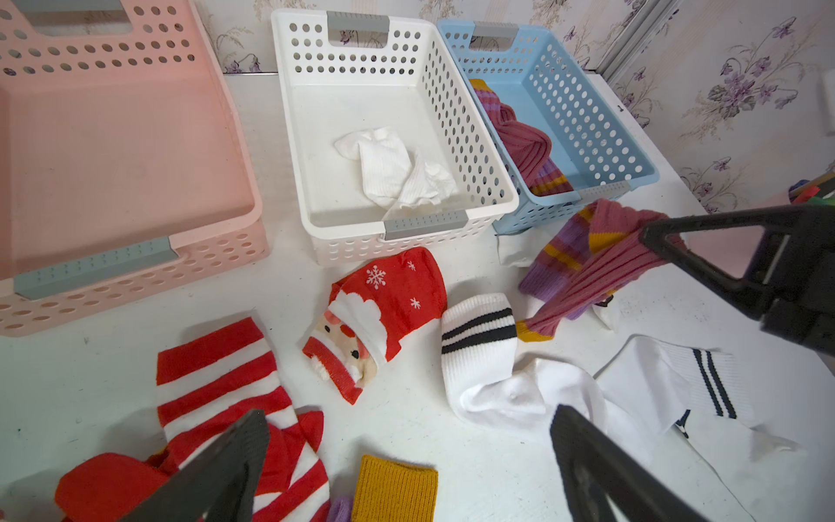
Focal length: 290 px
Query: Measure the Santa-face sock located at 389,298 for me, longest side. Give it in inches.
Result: 6.0
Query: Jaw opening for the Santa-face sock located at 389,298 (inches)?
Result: 3.1
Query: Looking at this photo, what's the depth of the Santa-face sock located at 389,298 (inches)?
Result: 11.7
